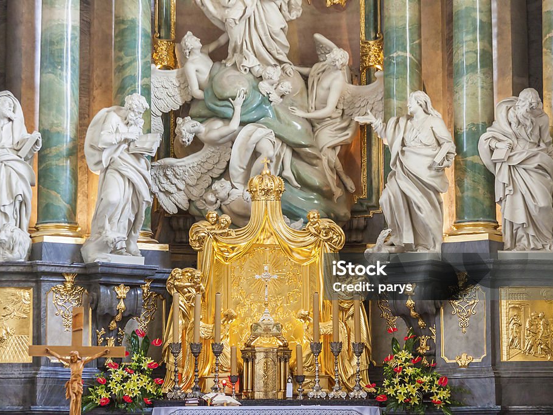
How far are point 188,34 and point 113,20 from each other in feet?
3.32

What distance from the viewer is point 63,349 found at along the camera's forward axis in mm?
12807

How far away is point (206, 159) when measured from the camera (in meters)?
17.2

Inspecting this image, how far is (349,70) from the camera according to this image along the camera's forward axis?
17.6 m

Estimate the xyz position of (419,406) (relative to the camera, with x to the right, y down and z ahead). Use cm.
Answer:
(163, 225, 1471)

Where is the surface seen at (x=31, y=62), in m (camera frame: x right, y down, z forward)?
(-3.27, -1.94, 17.23)

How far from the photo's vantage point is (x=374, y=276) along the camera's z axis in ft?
52.8

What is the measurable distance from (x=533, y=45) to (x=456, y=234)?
3371 millimetres

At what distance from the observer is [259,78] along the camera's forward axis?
17.3 m

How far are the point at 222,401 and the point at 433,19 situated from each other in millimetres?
6488

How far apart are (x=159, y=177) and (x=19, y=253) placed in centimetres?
256

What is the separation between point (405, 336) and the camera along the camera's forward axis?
16.0 m

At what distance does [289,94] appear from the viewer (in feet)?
57.2

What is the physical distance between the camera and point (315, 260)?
16.3 m

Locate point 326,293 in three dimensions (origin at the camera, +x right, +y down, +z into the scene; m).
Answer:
(0.62, 1.07, 16.19)

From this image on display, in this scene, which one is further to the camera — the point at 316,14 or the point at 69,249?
the point at 316,14

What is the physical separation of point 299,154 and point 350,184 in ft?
2.65

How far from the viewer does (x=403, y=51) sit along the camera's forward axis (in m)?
16.7

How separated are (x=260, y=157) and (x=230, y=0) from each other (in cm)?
215

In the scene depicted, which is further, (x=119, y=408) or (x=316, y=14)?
(x=316, y=14)

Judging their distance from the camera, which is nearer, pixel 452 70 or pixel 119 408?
pixel 119 408
